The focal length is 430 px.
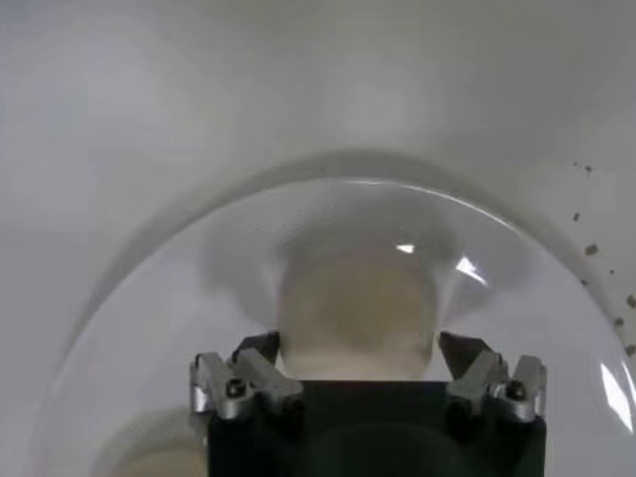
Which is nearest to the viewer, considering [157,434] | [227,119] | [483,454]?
[483,454]

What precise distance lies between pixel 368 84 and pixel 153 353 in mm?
193

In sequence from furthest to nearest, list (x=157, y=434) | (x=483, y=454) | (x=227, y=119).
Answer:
(x=227, y=119) → (x=157, y=434) → (x=483, y=454)

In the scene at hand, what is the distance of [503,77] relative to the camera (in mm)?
259

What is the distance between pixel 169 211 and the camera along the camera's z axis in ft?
0.81

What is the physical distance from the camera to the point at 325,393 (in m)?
0.16

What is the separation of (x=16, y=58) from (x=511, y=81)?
289mm

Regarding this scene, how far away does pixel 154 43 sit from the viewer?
254 millimetres

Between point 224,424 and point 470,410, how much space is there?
0.08m

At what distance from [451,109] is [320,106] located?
0.260 ft

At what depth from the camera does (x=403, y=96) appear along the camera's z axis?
256 mm

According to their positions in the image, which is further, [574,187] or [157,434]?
[574,187]

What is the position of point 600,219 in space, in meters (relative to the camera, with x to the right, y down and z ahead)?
(0.175, -0.012, 0.255)

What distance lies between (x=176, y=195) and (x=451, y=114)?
0.17 meters

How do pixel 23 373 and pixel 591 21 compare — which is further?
pixel 591 21

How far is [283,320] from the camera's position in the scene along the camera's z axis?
24.8 centimetres

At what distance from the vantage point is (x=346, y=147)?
0.25 m

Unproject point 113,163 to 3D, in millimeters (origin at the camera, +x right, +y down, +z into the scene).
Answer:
(-115, -42, 249)

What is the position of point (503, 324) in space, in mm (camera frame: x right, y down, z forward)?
(105, 49, 236)

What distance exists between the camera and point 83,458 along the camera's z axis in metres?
0.22

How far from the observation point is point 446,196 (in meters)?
0.23

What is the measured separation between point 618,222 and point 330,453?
0.23 metres

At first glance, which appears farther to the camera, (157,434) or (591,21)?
(591,21)
